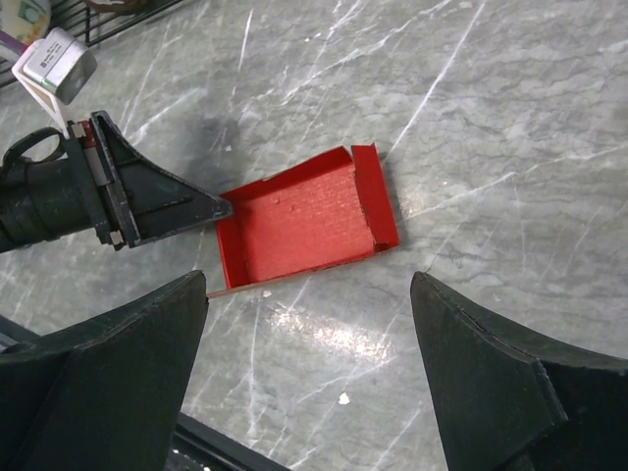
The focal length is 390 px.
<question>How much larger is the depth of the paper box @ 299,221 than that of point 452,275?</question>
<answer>It's 2.0 inches deeper.</answer>
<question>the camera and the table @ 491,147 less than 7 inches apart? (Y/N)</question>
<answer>N.</answer>
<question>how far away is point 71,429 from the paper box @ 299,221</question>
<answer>Looks like 10.2 inches.</answer>
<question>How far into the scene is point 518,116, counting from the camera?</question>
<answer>Its depth is about 10.5 inches.</answer>
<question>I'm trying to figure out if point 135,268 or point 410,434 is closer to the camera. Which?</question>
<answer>Point 410,434 is the nearer one.</answer>
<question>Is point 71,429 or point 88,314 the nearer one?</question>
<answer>Point 71,429, it seems.</answer>
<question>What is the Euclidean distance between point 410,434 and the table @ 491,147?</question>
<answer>I get 8.4 inches.</answer>
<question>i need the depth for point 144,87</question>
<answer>I'd estimate 16.6 inches.</answer>
